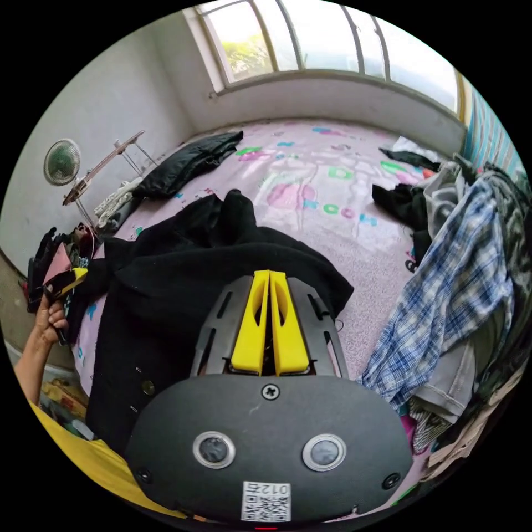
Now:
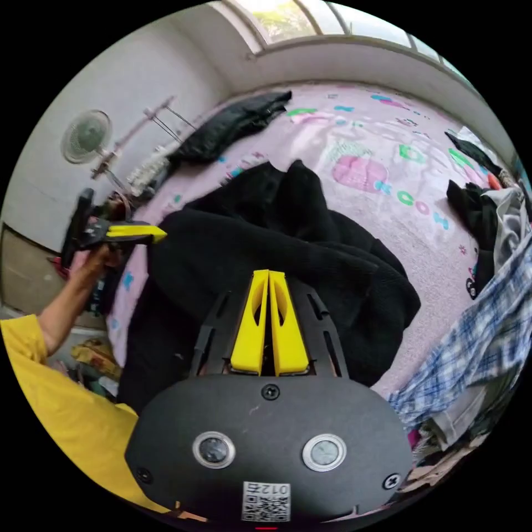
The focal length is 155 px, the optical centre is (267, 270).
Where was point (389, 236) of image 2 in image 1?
[316, 241]
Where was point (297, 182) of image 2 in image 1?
[233, 207]
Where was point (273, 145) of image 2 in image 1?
[221, 181]
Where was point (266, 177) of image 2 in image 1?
[211, 207]
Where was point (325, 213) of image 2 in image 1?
[253, 227]
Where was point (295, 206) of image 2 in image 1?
[231, 226]
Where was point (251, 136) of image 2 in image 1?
[204, 174]
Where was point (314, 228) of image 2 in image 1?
[243, 239]
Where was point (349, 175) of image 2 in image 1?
[282, 199]
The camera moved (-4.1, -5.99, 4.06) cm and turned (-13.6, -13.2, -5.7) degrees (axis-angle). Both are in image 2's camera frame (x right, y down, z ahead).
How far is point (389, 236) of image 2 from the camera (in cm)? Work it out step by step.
Match in image 1: (316, 241)
Lens distortion: too large to triangulate
Depth: about 23.4 cm
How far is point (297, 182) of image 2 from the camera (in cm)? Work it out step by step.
Match in image 1: (233, 207)
Lens distortion: too large to triangulate
Depth: about 25.0 cm
